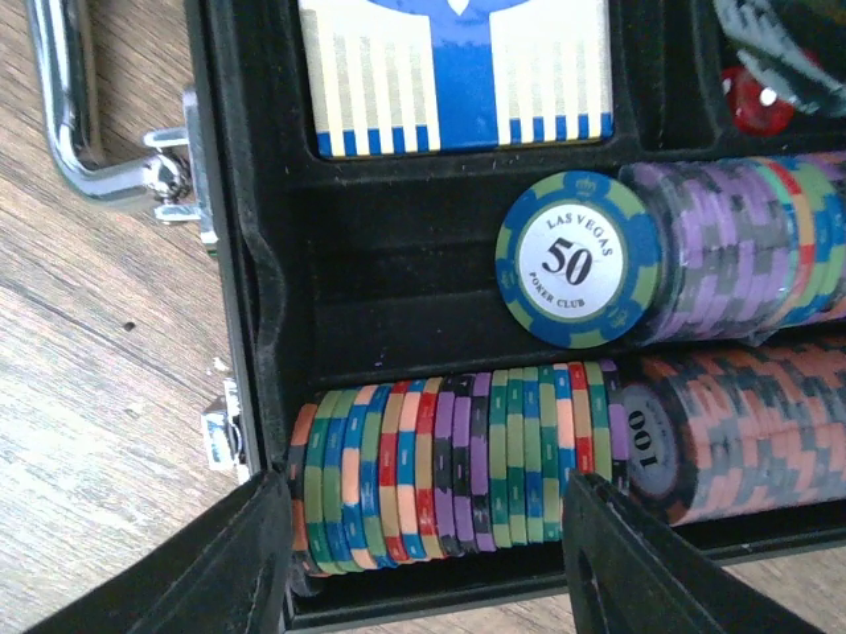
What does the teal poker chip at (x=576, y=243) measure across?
Approximately 1.5 inches.
